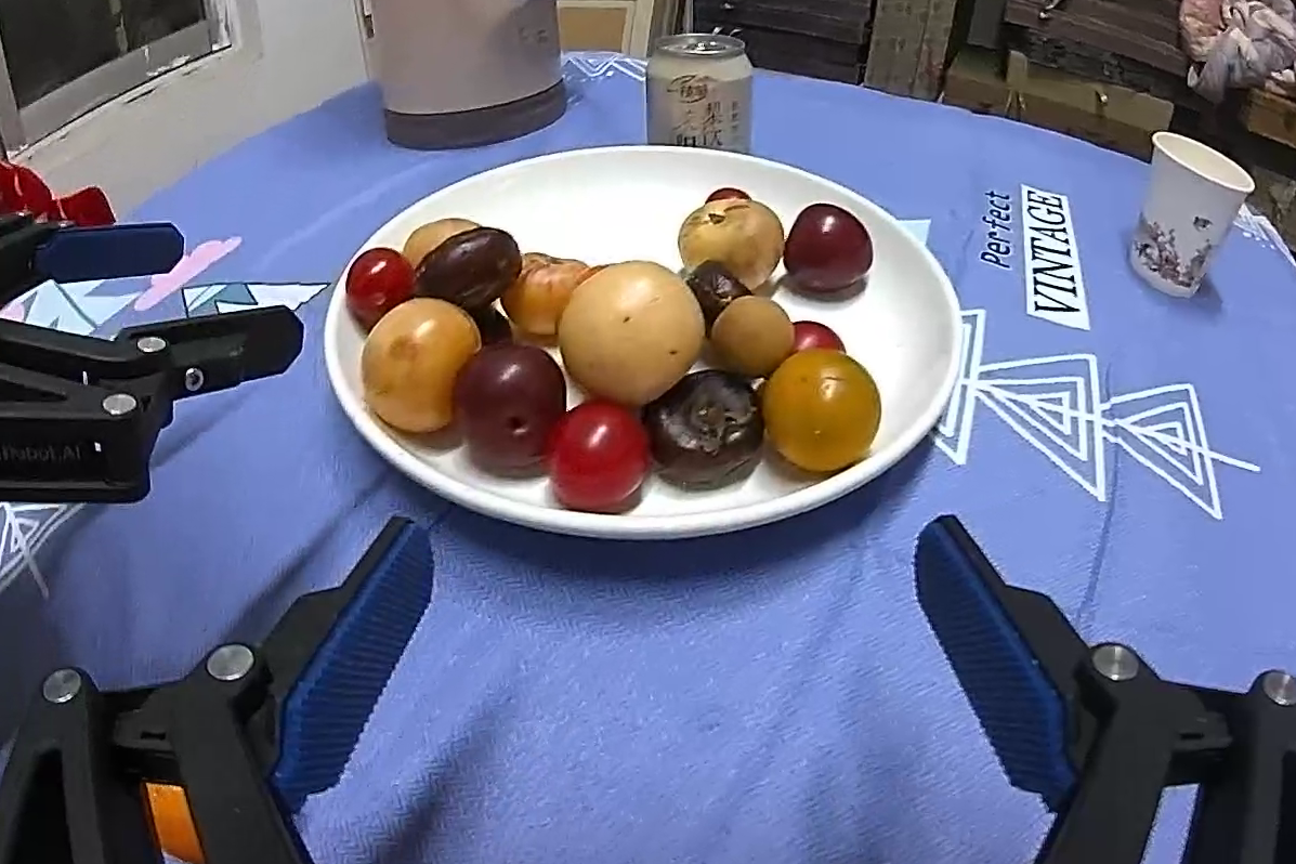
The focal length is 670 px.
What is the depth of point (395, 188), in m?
0.41
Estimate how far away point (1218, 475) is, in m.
0.21
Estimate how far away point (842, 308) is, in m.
0.29
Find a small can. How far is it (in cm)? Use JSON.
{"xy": [696, 77], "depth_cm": 35.4}
